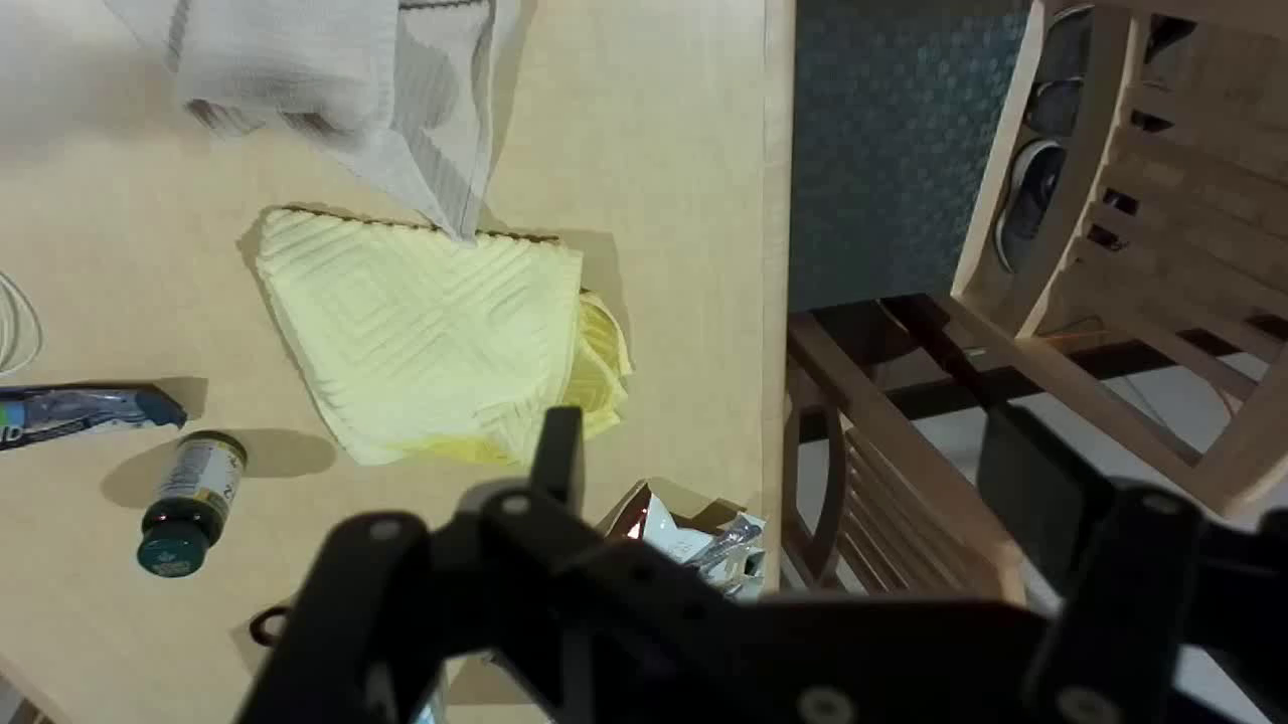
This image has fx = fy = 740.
<question>How far from the camera would you say the yellow towel is?
A: 20.1 inches
B: 11.3 inches
C: 63.1 inches
D: 35.6 inches</question>
<answer>A</answer>
<question>Would the yellow towel make it through a 10 inches-wide passage?
A: No
B: Yes</question>
<answer>B</answer>
<question>Work out how long the yellow towel is.
A: 10.2 inches
B: 21.9 inches
C: 47.1 inches
D: 4.7 inches</question>
<answer>A</answer>
